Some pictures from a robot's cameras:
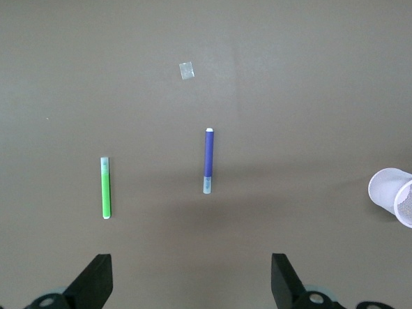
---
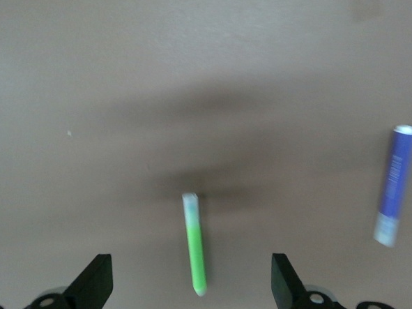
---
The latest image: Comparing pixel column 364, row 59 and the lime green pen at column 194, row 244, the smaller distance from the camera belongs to pixel column 364, row 59.
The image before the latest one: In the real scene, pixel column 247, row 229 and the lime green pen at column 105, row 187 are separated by 31.2 cm, point to point.
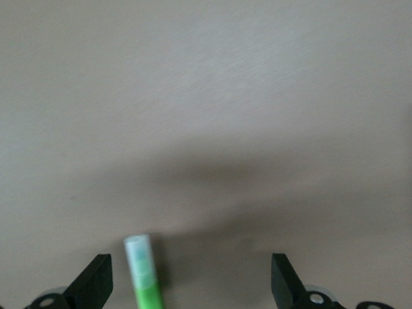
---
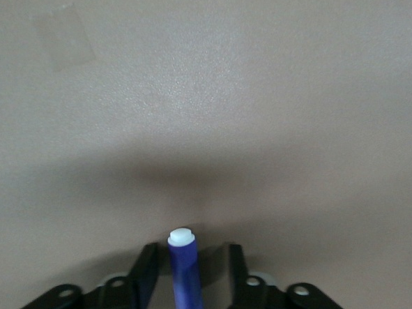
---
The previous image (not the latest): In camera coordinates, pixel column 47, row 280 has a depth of 20.1 cm.
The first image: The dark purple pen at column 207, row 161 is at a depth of 54.5 cm.
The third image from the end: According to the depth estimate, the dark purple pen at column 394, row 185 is 27.1 cm from the camera.
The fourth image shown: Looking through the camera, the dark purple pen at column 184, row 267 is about 14.4 cm away.
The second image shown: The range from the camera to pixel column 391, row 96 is 24.6 cm.
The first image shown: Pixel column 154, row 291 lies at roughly 61.6 cm from the camera.
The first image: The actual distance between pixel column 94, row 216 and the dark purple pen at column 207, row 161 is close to 27.9 cm.
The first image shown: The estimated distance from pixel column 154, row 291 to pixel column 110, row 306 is 11.8 cm.
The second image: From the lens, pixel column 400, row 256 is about 30.8 cm away.
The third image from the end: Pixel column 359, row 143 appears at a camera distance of 26.3 cm.
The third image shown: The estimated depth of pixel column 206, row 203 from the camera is 18.6 cm.
